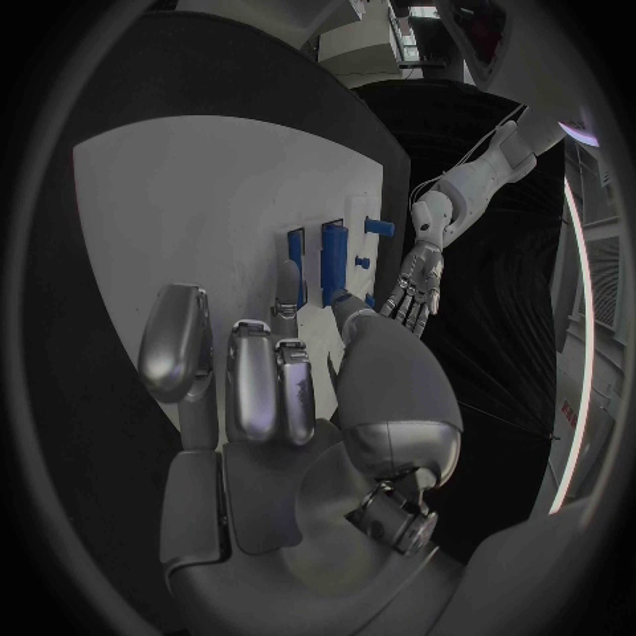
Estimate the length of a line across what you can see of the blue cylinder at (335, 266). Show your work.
Physical span ≈ 2.2 cm
Opposite edges: (321, 265), (345, 267)
Span in the image = sqrt((345 - 321)^2 + (267 - 265)^2) = 24 px
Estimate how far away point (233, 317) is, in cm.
11.5
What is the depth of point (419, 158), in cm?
93.7
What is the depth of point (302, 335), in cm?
19.4
